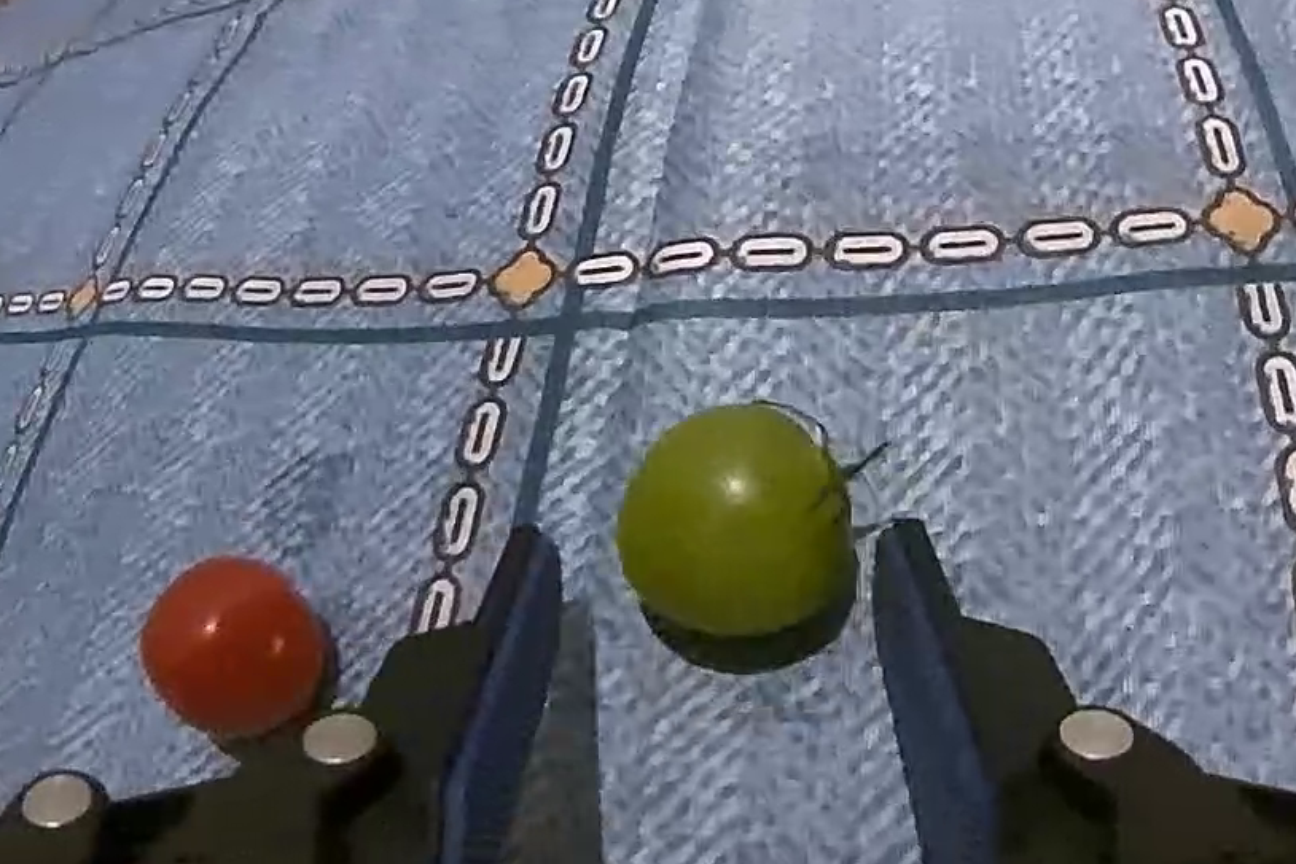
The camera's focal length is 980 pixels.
Measured across, the green tomato at (739, 511) comes to 2.8 centimetres.
